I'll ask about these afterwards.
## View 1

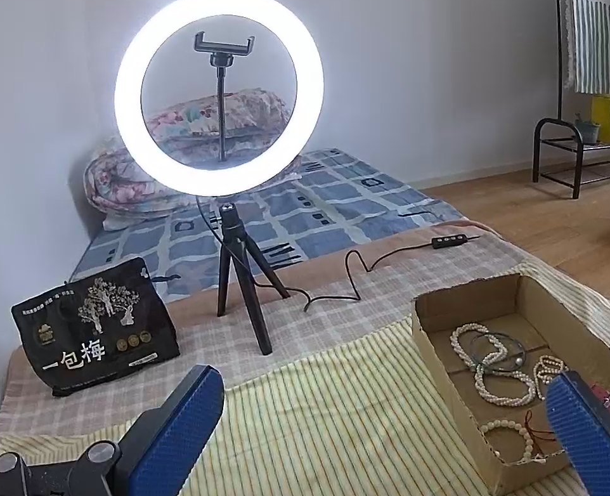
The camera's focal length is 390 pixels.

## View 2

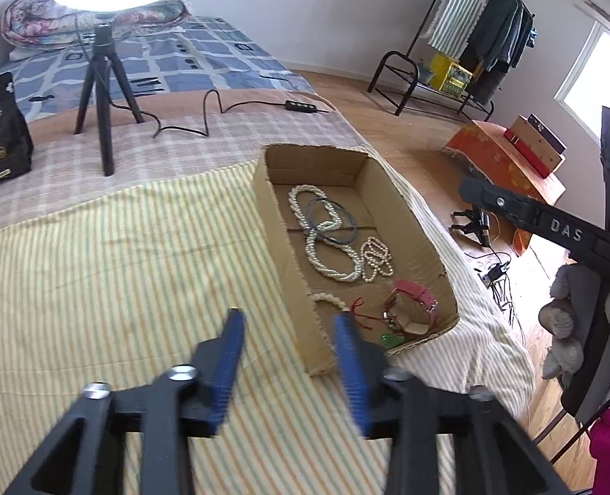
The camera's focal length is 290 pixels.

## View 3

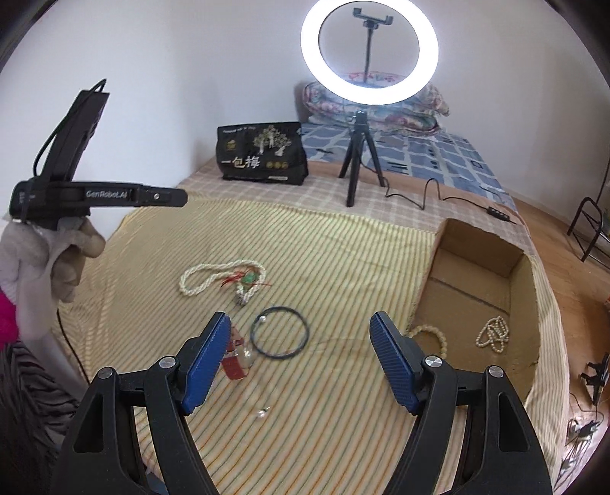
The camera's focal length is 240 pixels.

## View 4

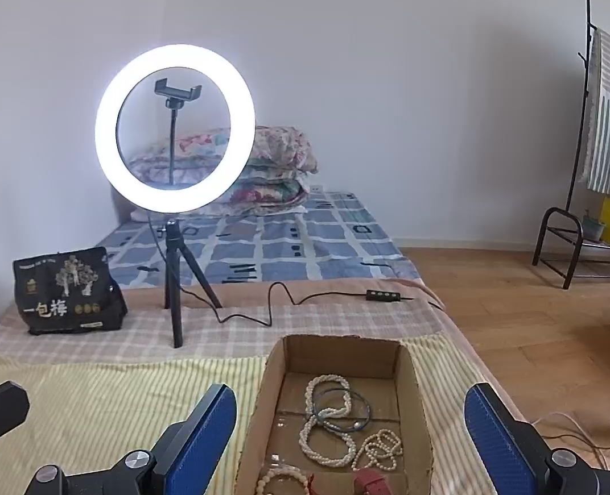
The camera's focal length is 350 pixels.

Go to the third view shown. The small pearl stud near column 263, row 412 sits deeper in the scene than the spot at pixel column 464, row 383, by 5 inches.
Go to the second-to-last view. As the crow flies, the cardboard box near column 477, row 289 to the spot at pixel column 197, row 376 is 14 inches.
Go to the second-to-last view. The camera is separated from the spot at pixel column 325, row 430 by 7 inches.
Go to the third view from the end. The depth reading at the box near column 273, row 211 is 11 inches.
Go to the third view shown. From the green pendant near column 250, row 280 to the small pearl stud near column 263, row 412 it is 7 inches.
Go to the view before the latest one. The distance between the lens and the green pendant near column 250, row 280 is 13 inches.
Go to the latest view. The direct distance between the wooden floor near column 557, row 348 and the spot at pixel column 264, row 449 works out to 46 inches.
